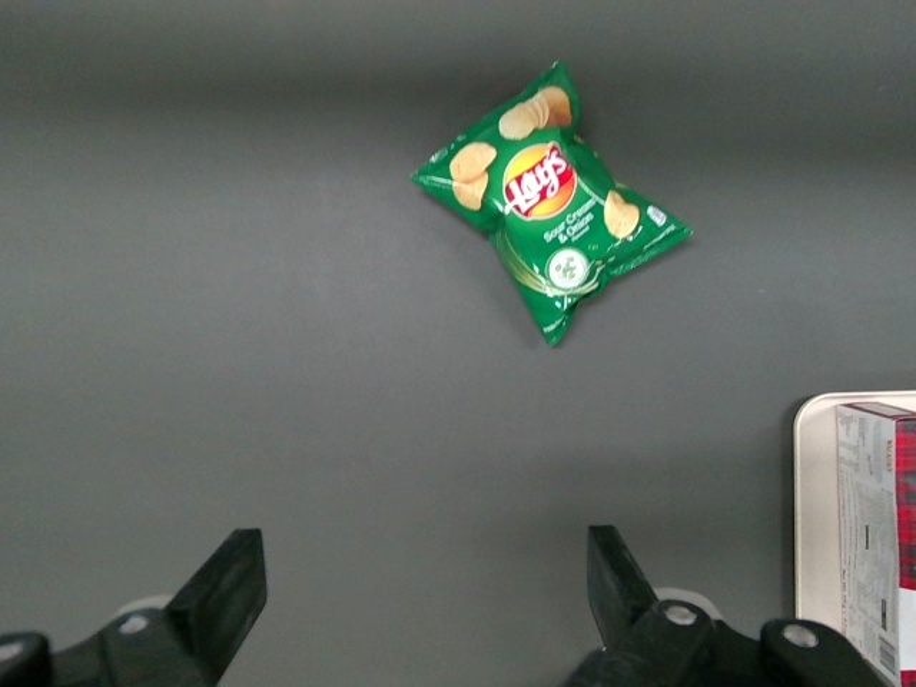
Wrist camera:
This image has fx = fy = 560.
### Work out how much the end effector should move sideways and vertically to point at the green chip bag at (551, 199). A rough figure will do. Say it as you would aloud.
nine centimetres to the right, then thirteen centimetres up

### The green chip bag: still ahead of the fingertips after they advance 70 centimetres in the direction they face? (yes/no)
no

